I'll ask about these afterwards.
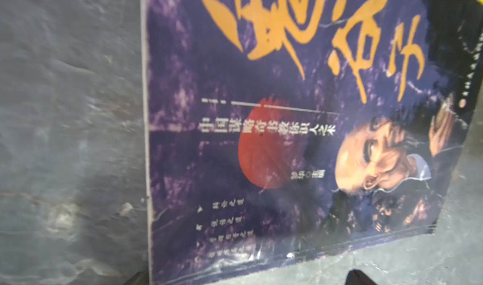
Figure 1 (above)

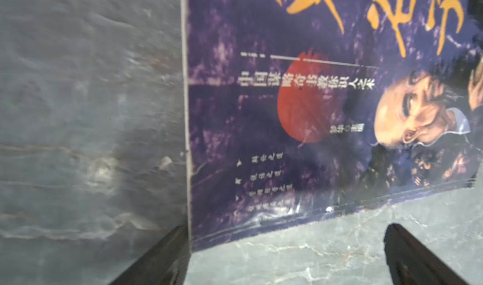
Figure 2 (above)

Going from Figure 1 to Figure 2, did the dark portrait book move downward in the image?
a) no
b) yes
a)
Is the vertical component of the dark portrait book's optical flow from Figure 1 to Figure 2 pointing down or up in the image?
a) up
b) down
a)
